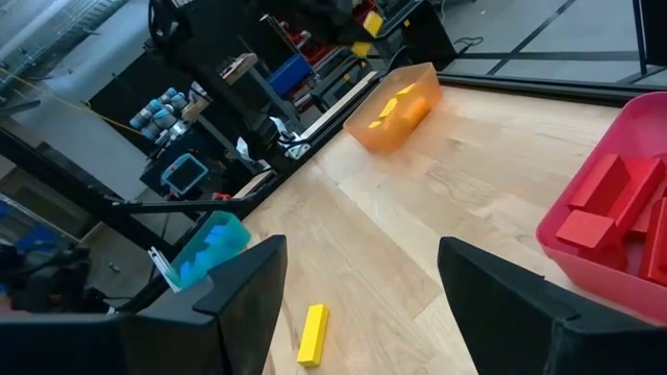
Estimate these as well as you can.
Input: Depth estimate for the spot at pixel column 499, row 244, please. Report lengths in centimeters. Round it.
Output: 37 centimetres
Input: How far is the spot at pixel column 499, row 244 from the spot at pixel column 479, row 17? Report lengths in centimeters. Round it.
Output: 319 centimetres
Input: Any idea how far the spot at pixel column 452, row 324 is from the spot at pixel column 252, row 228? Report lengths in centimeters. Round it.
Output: 55 centimetres
